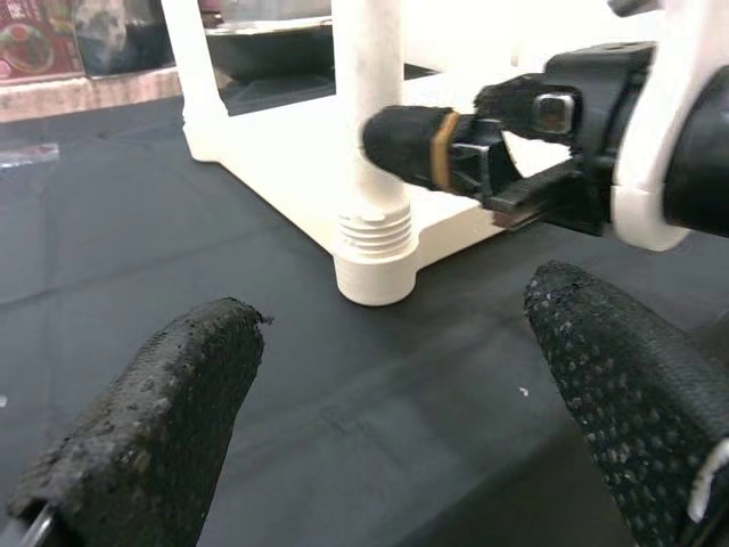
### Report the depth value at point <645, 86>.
It's roughly 5.3 inches from the lens.

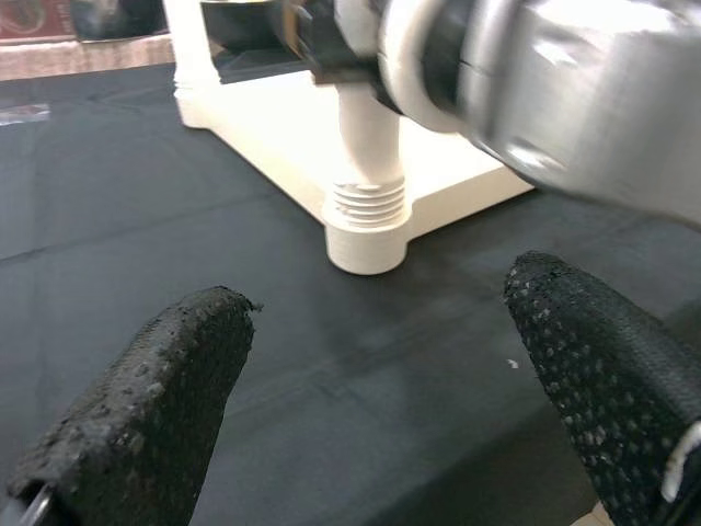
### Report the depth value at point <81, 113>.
It's roughly 21.7 inches from the lens.

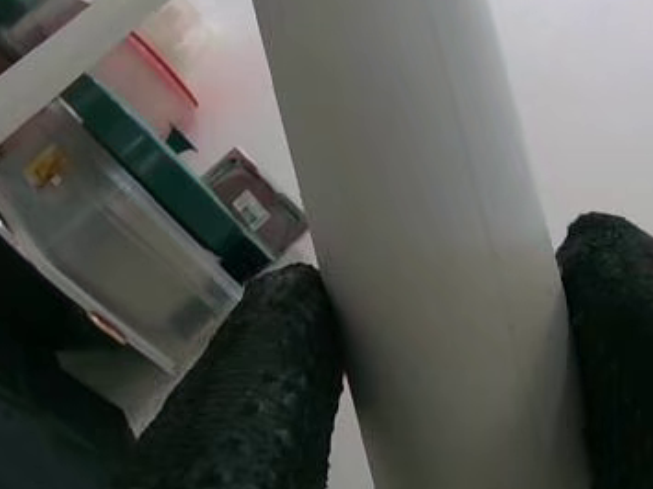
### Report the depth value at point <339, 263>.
It's roughly 3.5 inches from the lens.

